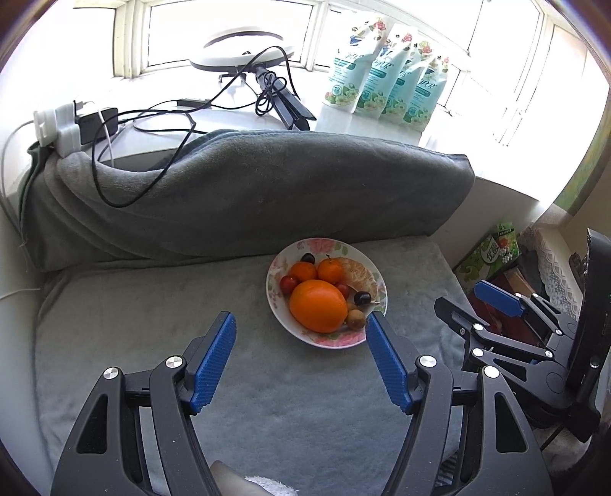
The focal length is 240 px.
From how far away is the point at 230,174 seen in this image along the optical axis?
0.234m

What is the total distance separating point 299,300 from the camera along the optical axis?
0.922 feet

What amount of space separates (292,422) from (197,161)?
0.311m

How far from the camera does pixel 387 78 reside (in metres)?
0.340

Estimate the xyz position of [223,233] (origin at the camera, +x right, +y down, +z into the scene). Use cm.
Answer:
(-10.4, -2.6, 30.6)

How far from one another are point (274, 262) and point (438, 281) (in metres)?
0.320

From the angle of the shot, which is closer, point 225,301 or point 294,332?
point 294,332

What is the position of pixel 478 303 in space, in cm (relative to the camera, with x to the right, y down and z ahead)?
(62.0, 17.7, 63.7)

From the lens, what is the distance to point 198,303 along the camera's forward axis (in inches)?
11.98

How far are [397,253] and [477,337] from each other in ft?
1.091

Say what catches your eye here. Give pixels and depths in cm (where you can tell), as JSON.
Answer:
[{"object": "rolled grey blanket", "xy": [248, 191], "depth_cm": 25.6}, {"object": "power strip", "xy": [57, 126]}, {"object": "floral plate", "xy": [281, 267], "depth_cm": 34.0}, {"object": "ring light", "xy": [241, 57]}]

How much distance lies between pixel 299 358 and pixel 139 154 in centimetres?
31.7

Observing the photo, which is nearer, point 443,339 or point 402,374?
point 402,374

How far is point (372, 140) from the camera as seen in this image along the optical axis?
284 mm

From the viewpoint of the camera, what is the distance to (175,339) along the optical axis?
0.265 m

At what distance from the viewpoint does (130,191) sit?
187 mm

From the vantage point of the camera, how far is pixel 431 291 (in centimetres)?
39.1

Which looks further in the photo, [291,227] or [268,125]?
[291,227]
